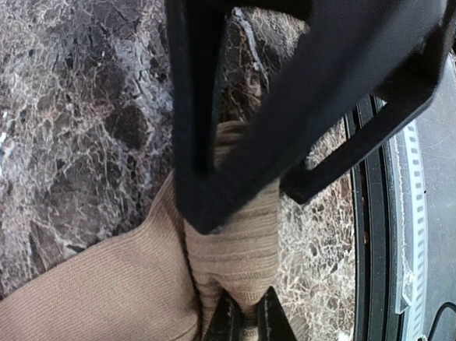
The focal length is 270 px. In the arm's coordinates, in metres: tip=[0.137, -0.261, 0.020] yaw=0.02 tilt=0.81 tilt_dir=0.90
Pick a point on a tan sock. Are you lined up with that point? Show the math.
Tan sock: pixel (235, 261)
Going straight down, the gripper lands at: (232, 290)
Gap right in the image ≈ -0.012 m
Gap up in the image ≈ 0.019 m
Image right, in the arm's axes = (cos(yaw), sin(yaw)) = (cos(0.02), sin(0.02)) = (1.000, 0.020)
Image up, in the arm's axes = (-sin(yaw), cos(yaw)) = (-0.020, 1.000)
Move = gap right · image right + gap up · image up = -0.012 · (1.000, 0.020) + 0.019 · (-0.020, 1.000) = (-0.012, 0.019) m
Goal = tip + move = (0.137, -0.261) + (-0.012, 0.019) = (0.125, -0.242) m
Length of the move = √((-0.012)² + 0.019²) = 0.022 m
Lined up (within 0.02 m)? 0.022 ≥ 0.02, so no
